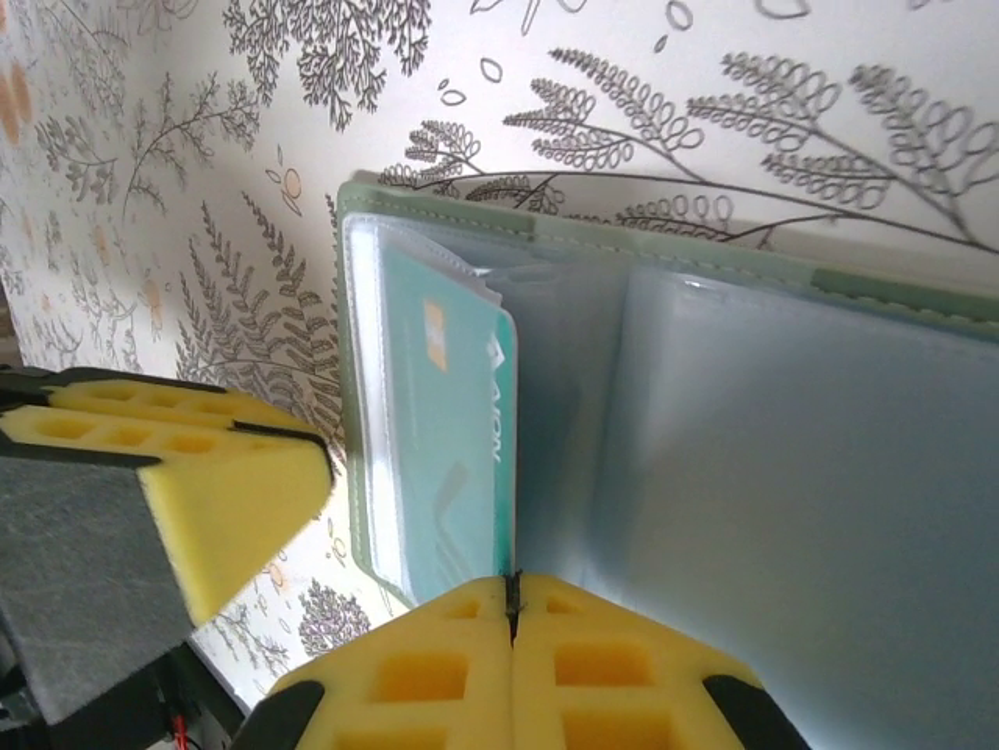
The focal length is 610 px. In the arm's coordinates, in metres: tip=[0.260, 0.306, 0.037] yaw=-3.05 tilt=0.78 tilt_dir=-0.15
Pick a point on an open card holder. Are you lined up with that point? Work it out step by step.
Open card holder: pixel (687, 422)
Where the gripper would land, going straight down: (599, 547)
Error right in the image ≈ 0.016 m
Error up in the image ≈ 0.028 m
Image right, in the arm's axes = (cos(yaw), sin(yaw)) = (cos(-3.05), sin(-3.05)) = (-0.996, -0.091)
Image up, in the arm's axes = (-sin(yaw), cos(yaw)) = (0.091, -0.996)
Move = error right · image right + error up · image up = 0.016 · (-0.996, -0.091) + 0.028 · (0.091, -0.996) = (-0.013, -0.029) m
New position = tip + move = (0.260, 0.306) + (-0.013, -0.029) = (0.247, 0.277) m
Distance to move = √((-0.013)² + (-0.029)²) = 0.032 m
Lined up (within 0.02 m)? 0.032 ≥ 0.02, so no
